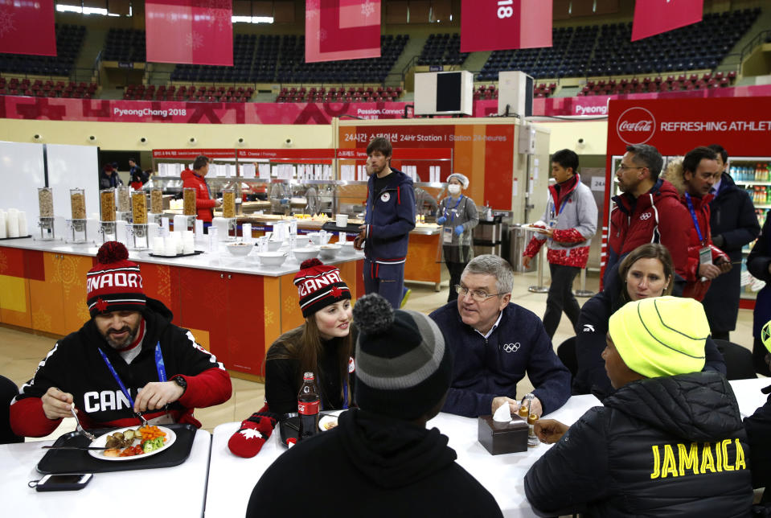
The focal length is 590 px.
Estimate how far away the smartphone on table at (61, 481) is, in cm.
161.2
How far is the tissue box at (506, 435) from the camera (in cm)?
185.0
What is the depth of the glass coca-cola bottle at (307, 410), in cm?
185.3
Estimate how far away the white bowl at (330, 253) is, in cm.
496.1
